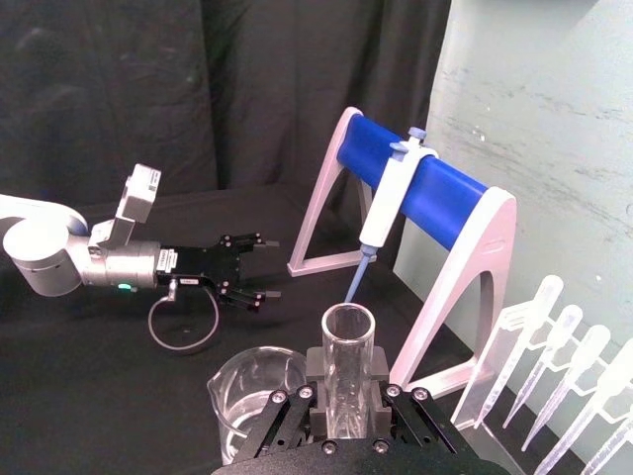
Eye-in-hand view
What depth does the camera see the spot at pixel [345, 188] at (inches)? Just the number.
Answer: 39.6
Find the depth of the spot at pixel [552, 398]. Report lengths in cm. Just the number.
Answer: 32.1
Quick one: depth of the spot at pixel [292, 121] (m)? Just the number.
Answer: 0.870
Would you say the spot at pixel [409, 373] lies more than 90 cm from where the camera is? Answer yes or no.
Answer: No
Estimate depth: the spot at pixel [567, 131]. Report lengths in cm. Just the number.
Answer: 64.9
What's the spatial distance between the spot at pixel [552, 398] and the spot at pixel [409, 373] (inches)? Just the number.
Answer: 5.4
